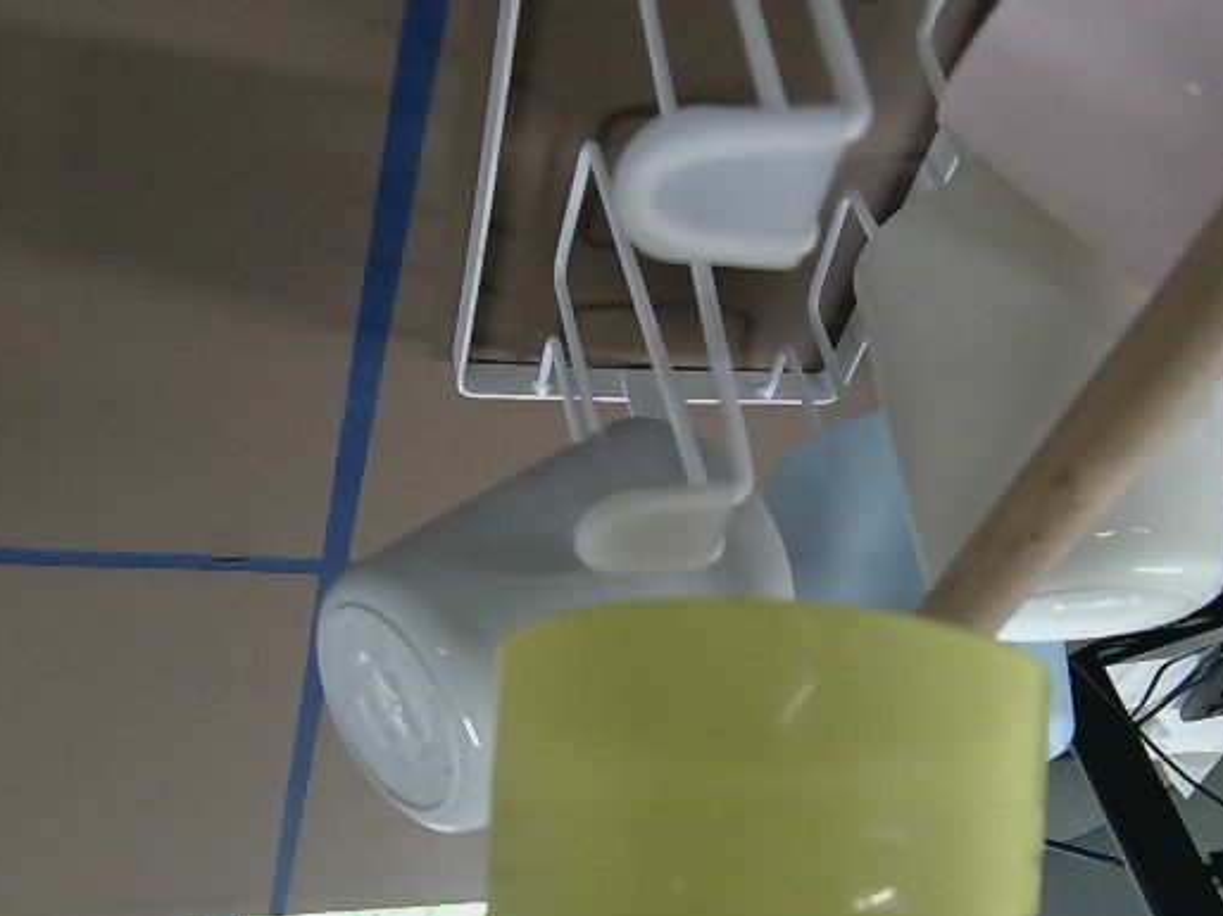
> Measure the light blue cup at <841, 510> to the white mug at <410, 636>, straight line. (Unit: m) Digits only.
0.118
